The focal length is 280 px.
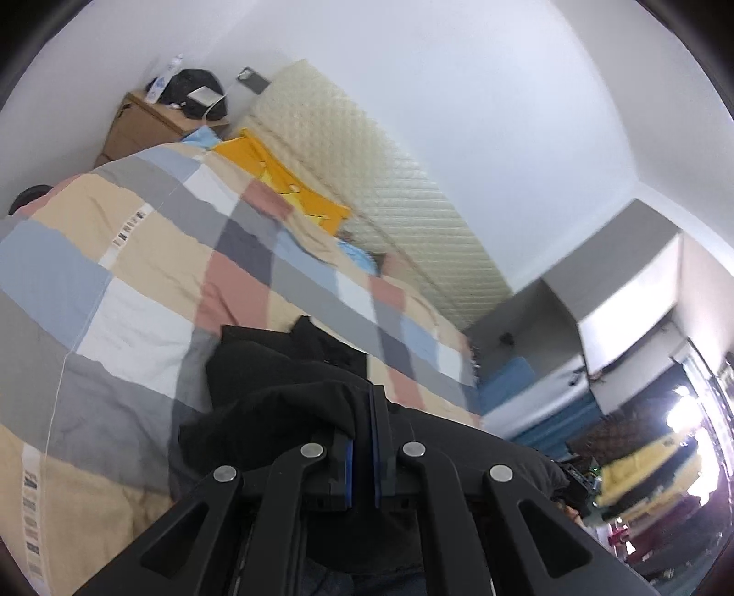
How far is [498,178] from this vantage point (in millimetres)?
1257

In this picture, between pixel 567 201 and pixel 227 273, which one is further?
pixel 567 201

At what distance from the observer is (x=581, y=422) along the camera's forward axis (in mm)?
1707

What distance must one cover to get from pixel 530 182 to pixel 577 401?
5.849 ft

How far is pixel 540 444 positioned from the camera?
187.1cm

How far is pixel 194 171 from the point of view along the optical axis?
659 millimetres

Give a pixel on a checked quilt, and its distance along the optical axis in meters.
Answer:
[138, 239], 0.415 meters

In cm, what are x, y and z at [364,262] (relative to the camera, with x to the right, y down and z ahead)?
(0.0, -26.3, 127.2)

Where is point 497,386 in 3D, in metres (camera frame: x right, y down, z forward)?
(0.785, 0.388, 1.497)

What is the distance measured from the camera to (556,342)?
1586 mm

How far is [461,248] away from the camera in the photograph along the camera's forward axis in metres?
1.424

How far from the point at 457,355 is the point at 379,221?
79.1 centimetres

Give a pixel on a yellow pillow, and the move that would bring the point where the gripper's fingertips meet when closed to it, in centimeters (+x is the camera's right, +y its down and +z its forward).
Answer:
(285, 179), offset (-31.2, -59.3, 85.8)

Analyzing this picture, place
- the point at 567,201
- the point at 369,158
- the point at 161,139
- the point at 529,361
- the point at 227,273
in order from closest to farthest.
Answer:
the point at 227,273
the point at 161,139
the point at 369,158
the point at 567,201
the point at 529,361

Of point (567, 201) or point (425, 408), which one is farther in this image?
point (567, 201)

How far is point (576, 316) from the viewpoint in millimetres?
1257

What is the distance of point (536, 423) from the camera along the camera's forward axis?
1956mm

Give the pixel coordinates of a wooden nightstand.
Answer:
(147, 124)

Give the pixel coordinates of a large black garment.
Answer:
[285, 381]

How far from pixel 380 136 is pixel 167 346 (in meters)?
1.164

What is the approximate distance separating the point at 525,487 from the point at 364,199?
4.371 feet

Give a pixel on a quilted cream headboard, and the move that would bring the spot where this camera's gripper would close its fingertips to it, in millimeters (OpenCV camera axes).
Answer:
(367, 151), offset (16, -788, 971)
